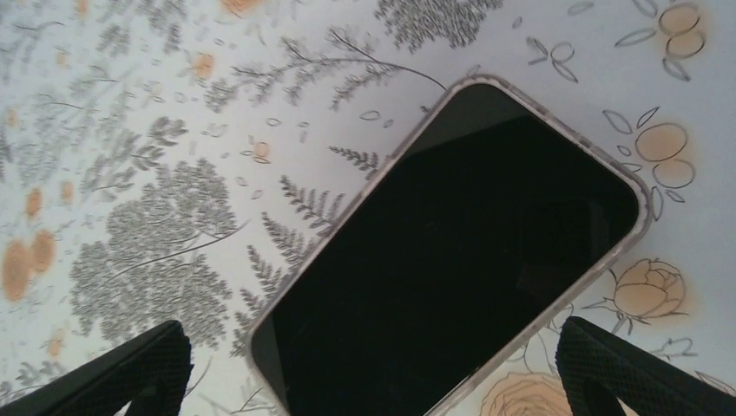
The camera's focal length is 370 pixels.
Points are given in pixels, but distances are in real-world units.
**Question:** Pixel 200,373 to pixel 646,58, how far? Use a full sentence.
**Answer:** The direct distance between pixel 200,373 and pixel 646,58 works out to 9.0 in.

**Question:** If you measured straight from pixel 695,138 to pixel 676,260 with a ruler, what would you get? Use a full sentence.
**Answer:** The Euclidean distance from pixel 695,138 to pixel 676,260 measures 1.4 in.

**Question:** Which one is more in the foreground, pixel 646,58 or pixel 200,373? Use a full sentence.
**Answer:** In the comparison between pixel 646,58 and pixel 200,373, the closer to the camera is pixel 646,58.

